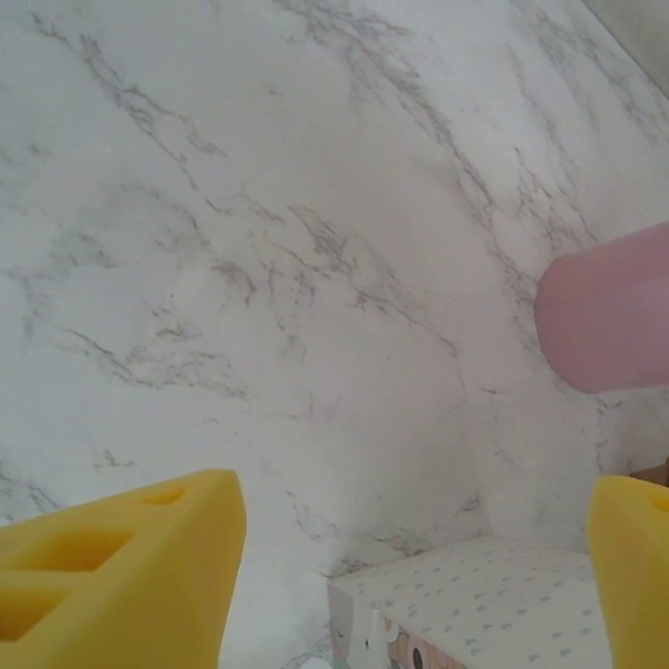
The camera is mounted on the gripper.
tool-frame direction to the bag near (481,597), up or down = down
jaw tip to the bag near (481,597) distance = 15.1 cm
